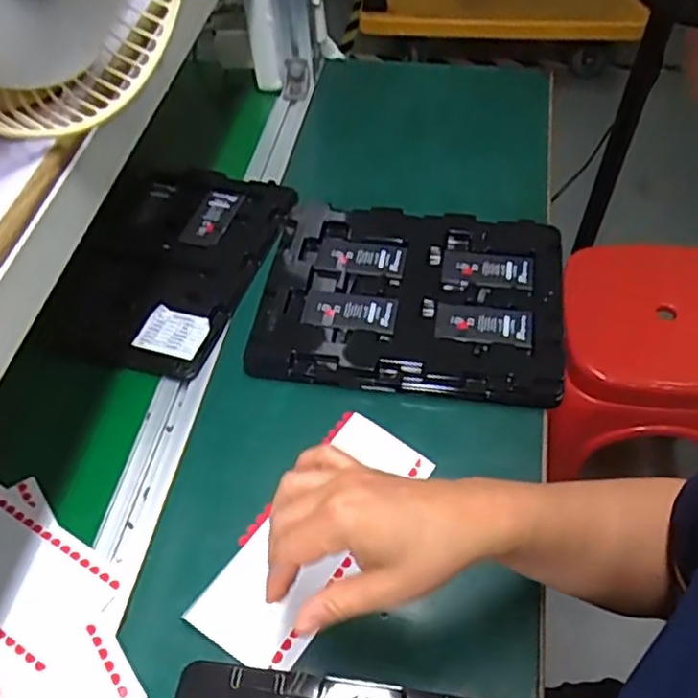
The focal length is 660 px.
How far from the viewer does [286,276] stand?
658 millimetres

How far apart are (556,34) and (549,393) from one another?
71.75 inches

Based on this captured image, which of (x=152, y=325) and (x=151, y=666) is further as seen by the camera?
(x=152, y=325)

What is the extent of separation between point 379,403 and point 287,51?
51.6 cm

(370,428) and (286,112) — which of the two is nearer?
(370,428)

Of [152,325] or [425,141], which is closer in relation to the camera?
[152,325]

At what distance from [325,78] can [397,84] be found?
0.325 ft

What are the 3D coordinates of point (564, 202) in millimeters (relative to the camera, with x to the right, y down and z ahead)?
(379, -249, 1216)

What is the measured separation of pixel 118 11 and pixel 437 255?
33.5 cm

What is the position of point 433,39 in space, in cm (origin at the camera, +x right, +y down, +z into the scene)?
(26.2, -92.4, 220.3)

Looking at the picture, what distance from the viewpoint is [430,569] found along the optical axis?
0.330 metres

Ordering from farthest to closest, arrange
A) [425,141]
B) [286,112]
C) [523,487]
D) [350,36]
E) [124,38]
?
1. [350,36]
2. [425,141]
3. [286,112]
4. [124,38]
5. [523,487]

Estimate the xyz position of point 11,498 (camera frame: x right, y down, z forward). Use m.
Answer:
(-0.272, 0.121, 0.526)

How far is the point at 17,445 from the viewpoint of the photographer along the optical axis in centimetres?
61.5

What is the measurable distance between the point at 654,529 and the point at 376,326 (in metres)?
0.304

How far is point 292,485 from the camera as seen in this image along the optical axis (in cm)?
38.2

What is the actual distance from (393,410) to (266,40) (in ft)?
1.715

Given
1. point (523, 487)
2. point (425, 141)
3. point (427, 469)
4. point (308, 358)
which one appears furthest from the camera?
point (425, 141)

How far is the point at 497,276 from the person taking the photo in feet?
2.141

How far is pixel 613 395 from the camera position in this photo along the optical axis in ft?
3.010

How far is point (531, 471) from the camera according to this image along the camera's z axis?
571 millimetres

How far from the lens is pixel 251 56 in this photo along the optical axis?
879 millimetres

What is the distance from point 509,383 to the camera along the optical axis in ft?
1.842
